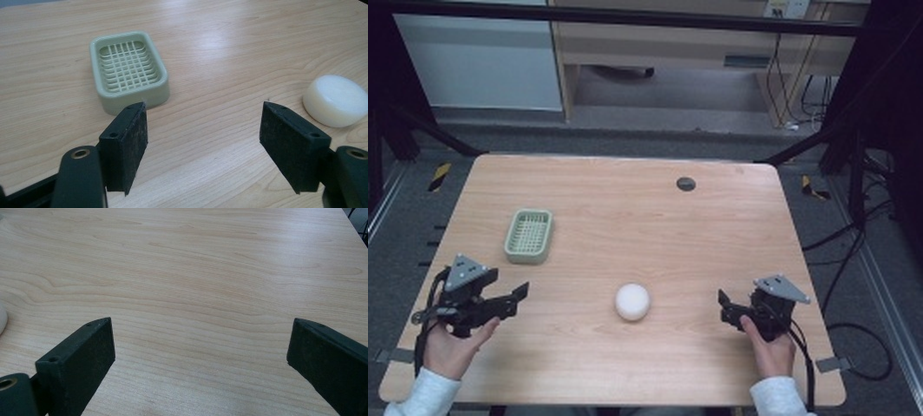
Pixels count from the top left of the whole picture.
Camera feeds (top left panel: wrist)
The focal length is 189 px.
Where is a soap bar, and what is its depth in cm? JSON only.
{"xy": [334, 100], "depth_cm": 21.8}
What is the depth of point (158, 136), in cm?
21.7
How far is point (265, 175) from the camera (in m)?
0.196
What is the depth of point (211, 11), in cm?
40.0
